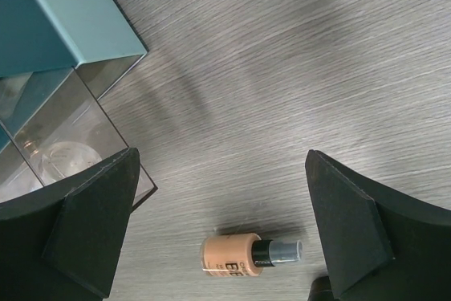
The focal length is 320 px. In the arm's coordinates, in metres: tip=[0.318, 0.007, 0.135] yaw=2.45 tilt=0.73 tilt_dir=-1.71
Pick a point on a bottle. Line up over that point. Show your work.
Bottle: pixel (237, 254)
Spot straight below the gripper: (286, 103)
Gap right in the picture ≈ -0.029 m
Gap up in the picture ≈ -0.134 m
Picture right, in the arm's axes = (cos(yaw), sin(yaw)) = (cos(2.45), sin(2.45)) = (-0.770, 0.638)
Picture up, in the arm's axes = (-sin(yaw), cos(yaw)) = (-0.638, -0.770)
Move = gap right × picture right + gap up × picture up = -0.029 × (-0.770, 0.638) + (-0.134) × (-0.638, -0.770) = (0.108, 0.085) m
Target = tip + move = (0.318, 0.007) + (0.108, 0.085) = (0.426, 0.092) m
Length of the move = √(0.108² + 0.085²) = 0.137 m
Already lined up (within 0.02 m)? 0.137 ≥ 0.02, so no
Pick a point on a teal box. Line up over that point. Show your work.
Teal box: pixel (42, 11)
Spot straight below the gripper: (286, 103)
Gap right in the picture ≈ -0.153 m
Gap up in the picture ≈ 0.068 m
Picture right, in the arm's axes = (cos(yaw), sin(yaw)) = (cos(2.45), sin(2.45)) = (-0.770, 0.638)
Picture up, in the arm's axes = (-sin(yaw), cos(yaw)) = (-0.638, -0.770)
Move = gap right × picture right + gap up × picture up = -0.153 × (-0.770, 0.638) + 0.068 × (-0.638, -0.770) = (0.074, -0.150) m
Target = tip + move = (0.318, 0.007) + (0.074, -0.150) = (0.392, -0.143) m
Length of the move = √(0.074² + (-0.150)²) = 0.167 m
Already lined up (within 0.02 m)? 0.167 ≥ 0.02, so no
